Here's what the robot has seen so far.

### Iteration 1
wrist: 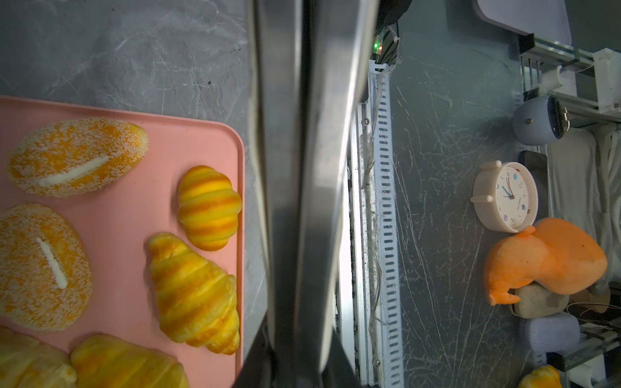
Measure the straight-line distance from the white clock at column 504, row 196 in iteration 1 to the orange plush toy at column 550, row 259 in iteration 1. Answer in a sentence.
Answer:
A straight line from the white clock at column 504, row 196 in iteration 1 to the orange plush toy at column 550, row 259 in iteration 1 would be 11.6 cm long.
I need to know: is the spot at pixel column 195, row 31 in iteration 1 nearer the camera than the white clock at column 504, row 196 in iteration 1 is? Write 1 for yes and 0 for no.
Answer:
1

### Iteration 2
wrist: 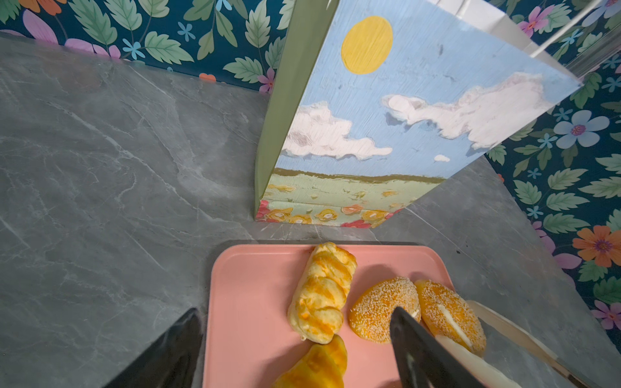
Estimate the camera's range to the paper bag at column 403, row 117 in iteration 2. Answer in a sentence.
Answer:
From where the picture was taken, the paper bag at column 403, row 117 in iteration 2 is about 17.4 cm away.
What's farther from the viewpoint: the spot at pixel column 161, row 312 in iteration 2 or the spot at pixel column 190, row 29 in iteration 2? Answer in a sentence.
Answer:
Between the spot at pixel column 161, row 312 in iteration 2 and the spot at pixel column 190, row 29 in iteration 2, the one lying at greater depth is the spot at pixel column 190, row 29 in iteration 2.
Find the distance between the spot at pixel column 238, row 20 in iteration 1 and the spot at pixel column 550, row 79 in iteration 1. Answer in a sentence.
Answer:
The spot at pixel column 550, row 79 in iteration 1 lies at a distance from the spot at pixel column 238, row 20 in iteration 1 of about 73.9 cm.
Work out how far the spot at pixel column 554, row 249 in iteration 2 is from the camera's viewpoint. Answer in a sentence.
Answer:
The distance from the camera to the spot at pixel column 554, row 249 in iteration 2 is 57.6 cm.
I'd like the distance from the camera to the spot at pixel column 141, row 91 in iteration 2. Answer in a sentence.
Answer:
The distance between the camera and the spot at pixel column 141, row 91 in iteration 2 comes out to 36.0 cm.
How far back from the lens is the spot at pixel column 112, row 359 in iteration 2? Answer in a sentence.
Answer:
The z-distance from the camera to the spot at pixel column 112, row 359 in iteration 2 is 20.1 cm.
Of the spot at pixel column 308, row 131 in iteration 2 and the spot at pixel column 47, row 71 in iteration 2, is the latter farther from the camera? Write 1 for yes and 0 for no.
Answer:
1
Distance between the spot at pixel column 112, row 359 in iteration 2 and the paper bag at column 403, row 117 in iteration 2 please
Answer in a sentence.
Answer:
Taking depth into account, the spot at pixel column 112, row 359 in iteration 2 and the paper bag at column 403, row 117 in iteration 2 are 32.8 cm apart.
